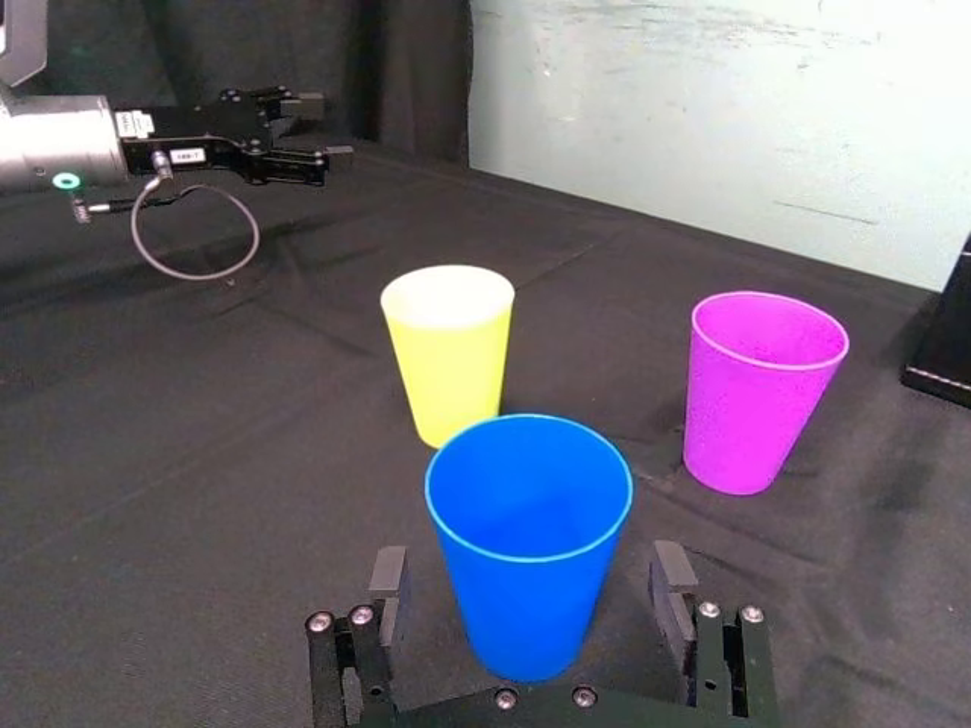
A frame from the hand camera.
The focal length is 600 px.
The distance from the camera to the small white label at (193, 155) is 407 mm.
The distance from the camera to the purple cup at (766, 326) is 286 mm.
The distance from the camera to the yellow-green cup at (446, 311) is 318 mm.
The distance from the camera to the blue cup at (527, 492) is 226 mm.
